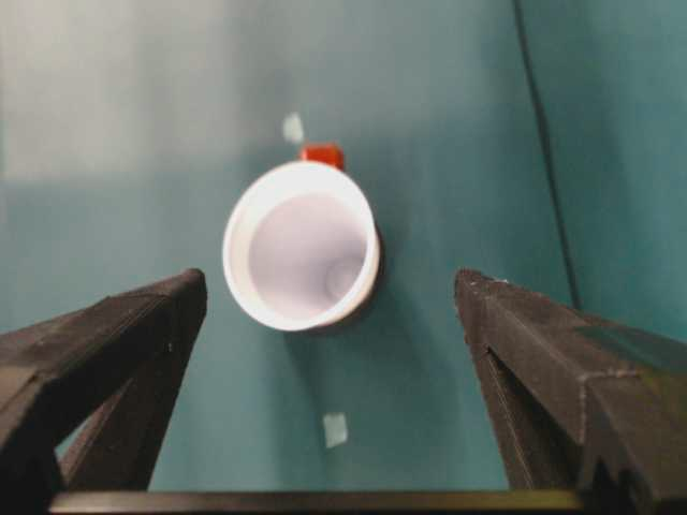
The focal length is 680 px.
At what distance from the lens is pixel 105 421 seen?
0.092m

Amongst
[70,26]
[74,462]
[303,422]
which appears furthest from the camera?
[70,26]

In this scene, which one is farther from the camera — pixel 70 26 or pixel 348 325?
pixel 70 26

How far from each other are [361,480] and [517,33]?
0.995 ft

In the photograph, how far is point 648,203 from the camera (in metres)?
0.416

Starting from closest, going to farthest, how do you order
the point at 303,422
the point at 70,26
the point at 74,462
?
the point at 74,462, the point at 303,422, the point at 70,26

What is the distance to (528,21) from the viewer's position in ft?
1.453

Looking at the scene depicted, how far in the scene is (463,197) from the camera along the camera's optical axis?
0.420 meters

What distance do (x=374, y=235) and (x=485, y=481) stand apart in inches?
6.39

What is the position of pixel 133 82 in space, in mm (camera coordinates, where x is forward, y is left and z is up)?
(443, 148, 138)

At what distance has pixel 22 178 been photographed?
1.417 ft

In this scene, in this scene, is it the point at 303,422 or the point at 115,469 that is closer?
the point at 115,469

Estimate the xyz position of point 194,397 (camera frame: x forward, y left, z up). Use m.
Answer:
(0.399, 0.096, -0.064)

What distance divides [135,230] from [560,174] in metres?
0.270

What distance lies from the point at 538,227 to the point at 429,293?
0.079m

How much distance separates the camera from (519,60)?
1.436 ft

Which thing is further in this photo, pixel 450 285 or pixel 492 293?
pixel 450 285

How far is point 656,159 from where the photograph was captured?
42.2 cm

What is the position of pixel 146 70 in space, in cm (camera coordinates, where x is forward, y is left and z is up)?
(44.4, 14.0, 14.6)

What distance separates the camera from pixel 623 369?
0.228 feet

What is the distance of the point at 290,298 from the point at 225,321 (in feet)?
0.213

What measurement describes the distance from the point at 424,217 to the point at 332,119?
0.088 metres

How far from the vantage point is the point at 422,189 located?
0.421 m
